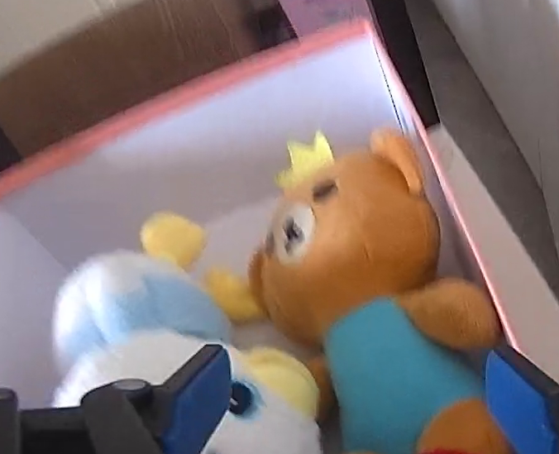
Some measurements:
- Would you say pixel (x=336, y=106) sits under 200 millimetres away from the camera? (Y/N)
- N
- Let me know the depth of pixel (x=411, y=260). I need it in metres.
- 0.278 metres
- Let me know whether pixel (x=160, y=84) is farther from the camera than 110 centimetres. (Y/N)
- N
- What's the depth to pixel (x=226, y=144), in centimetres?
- 41.0 centimetres
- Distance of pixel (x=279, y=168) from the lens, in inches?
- 16.9 inches
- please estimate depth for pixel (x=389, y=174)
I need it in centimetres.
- 28.6 centimetres
